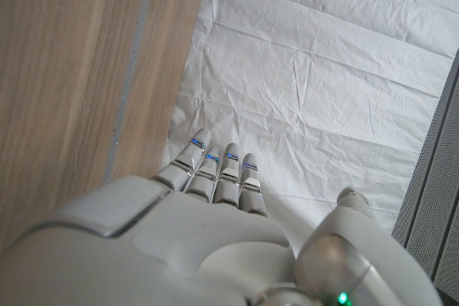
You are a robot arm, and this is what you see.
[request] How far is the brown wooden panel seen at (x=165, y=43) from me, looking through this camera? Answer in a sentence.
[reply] The brown wooden panel seen at (x=165, y=43) sits about 13.8 in away.
